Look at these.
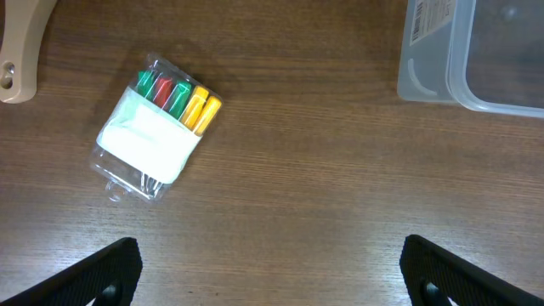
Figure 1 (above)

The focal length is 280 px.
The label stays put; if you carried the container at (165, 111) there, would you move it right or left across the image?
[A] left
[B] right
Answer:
[B]
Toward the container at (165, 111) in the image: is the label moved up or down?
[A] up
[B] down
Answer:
[B]
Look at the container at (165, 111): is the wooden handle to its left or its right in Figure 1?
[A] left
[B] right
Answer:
[A]
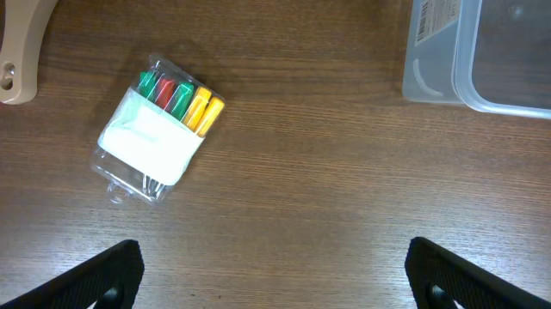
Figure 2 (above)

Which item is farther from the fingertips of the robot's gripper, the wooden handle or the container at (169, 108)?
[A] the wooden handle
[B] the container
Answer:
[A]
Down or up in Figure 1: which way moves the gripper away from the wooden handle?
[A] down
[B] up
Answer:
[A]
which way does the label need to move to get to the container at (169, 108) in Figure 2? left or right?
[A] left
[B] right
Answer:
[A]
